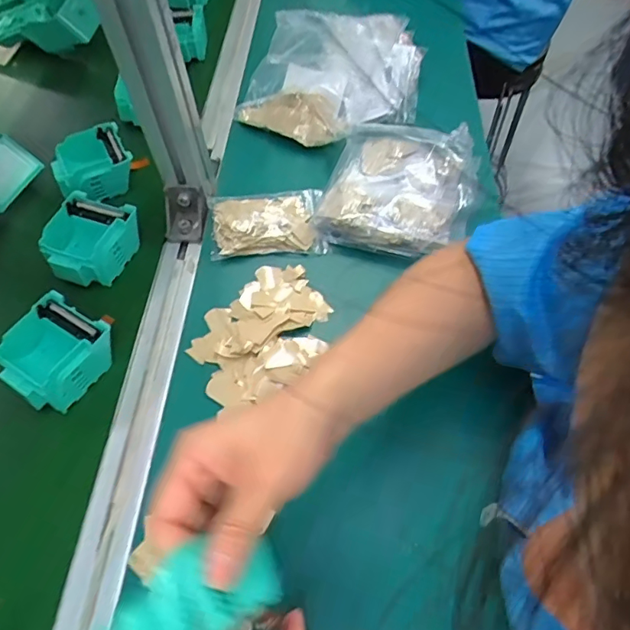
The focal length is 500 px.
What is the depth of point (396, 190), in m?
0.48
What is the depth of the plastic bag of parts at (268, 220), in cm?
49.6
